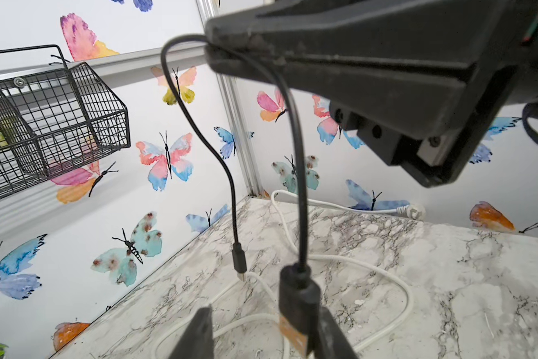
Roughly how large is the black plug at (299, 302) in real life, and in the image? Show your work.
Actual span ~ 2.9 cm
Endpoints: (299, 267), (299, 352)
Span in the image = 352 - 267 = 85 px
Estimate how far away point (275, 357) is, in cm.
34.9
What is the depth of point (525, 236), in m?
0.436
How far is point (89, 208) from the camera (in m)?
0.510
